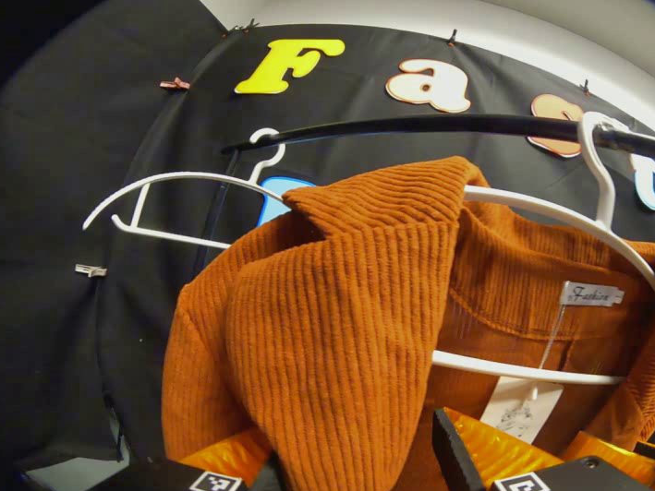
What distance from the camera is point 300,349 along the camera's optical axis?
0.281 feet

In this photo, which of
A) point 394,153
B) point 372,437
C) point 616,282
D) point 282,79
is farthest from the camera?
point 282,79

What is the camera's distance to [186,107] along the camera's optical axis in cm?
85.5

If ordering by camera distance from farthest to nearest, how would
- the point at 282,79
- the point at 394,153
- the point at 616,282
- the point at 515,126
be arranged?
the point at 282,79 > the point at 394,153 > the point at 515,126 > the point at 616,282

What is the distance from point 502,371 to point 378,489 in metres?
0.085

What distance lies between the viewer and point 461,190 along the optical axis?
101mm

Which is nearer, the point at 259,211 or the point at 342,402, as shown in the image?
the point at 342,402

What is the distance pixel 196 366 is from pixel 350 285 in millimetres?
84

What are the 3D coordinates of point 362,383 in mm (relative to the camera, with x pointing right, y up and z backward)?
(9, -46, -77)

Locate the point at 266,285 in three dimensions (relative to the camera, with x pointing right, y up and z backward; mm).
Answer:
(-21, -15, -100)

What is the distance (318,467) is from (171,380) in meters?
0.082

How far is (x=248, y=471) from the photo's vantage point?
0.064m

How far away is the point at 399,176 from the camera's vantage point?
0.376 feet

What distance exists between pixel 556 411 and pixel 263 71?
42.71 inches

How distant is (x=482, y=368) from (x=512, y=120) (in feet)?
0.602

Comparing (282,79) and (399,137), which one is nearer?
(399,137)

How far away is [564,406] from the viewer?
105mm

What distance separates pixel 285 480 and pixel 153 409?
1.122 meters

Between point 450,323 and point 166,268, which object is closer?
point 450,323

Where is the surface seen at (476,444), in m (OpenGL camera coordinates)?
(0.050, -0.080, -0.072)

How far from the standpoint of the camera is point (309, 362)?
83 millimetres

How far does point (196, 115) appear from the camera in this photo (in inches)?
32.83

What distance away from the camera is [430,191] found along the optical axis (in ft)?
0.330
